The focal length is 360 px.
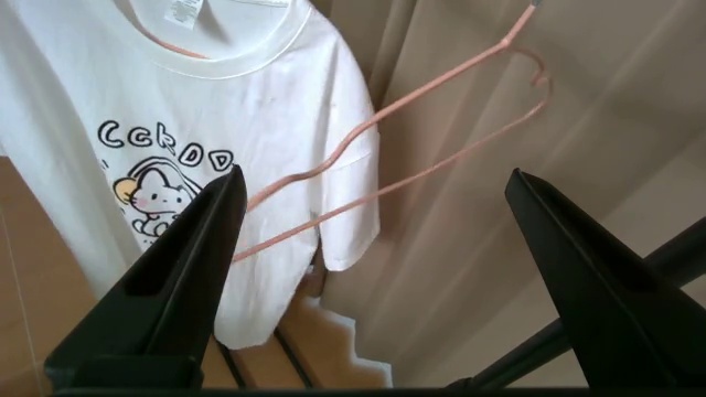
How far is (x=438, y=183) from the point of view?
653 mm

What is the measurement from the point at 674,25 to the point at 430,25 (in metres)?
0.299

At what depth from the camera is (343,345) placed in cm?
119.3

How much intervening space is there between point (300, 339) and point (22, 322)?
78.7cm

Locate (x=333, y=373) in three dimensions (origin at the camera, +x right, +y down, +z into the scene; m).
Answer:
(-0.059, 0.551, 1.125)

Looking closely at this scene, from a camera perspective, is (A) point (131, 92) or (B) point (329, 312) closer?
(A) point (131, 92)

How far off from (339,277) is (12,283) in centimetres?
97.1

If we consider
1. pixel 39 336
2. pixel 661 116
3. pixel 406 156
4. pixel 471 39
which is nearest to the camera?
pixel 661 116

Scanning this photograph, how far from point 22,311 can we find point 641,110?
1462 mm

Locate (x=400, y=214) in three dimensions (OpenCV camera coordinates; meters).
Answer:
(0.107, 0.032, 0.784)

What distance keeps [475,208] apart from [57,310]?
1.180m

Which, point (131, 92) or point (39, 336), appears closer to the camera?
point (131, 92)

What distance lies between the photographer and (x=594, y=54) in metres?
0.419

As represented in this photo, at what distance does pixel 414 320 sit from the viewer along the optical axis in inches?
38.03

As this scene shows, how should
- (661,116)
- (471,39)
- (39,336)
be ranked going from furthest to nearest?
(39,336), (471,39), (661,116)

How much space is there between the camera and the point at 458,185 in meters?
0.631

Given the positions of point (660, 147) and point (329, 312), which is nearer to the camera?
point (660, 147)

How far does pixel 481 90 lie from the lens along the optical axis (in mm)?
536

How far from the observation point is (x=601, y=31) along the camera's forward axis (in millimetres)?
403

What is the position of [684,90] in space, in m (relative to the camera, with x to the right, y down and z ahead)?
(0.351, -0.116, 0.371)

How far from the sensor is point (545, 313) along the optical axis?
0.611 m

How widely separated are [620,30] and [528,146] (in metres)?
0.179

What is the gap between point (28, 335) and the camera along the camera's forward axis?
95.6 centimetres
